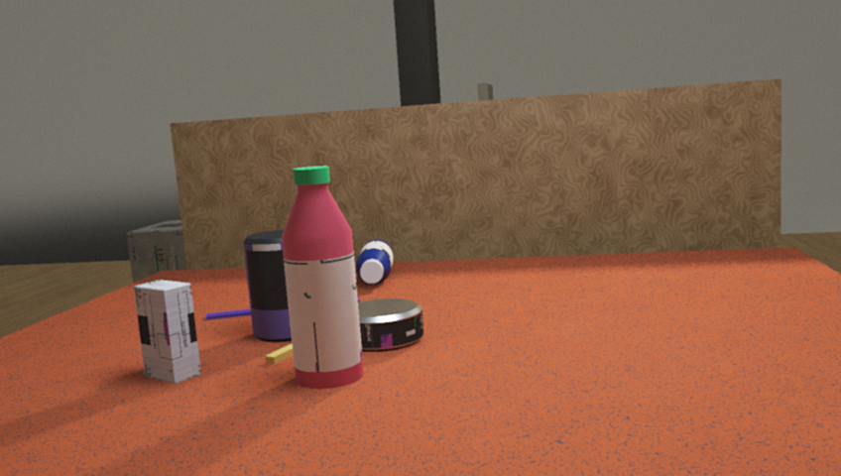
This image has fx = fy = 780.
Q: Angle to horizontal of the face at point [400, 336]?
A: Approximately 90 degrees
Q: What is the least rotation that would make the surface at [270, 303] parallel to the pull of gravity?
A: Approximately 0 degrees
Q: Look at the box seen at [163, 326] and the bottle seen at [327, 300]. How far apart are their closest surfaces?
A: Approximately 98 millimeters
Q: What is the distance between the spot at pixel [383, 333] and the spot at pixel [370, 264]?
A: Approximately 289 millimeters
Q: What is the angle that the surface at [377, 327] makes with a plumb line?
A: Approximately 1 degree
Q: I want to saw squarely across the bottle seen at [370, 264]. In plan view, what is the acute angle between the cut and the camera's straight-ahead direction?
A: Approximately 90 degrees
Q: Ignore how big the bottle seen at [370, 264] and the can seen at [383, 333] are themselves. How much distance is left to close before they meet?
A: Approximately 202 millimeters
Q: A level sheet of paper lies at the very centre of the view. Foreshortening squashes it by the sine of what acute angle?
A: Approximately 9 degrees
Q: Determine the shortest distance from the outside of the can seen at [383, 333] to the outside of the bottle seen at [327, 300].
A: Approximately 40 millimeters
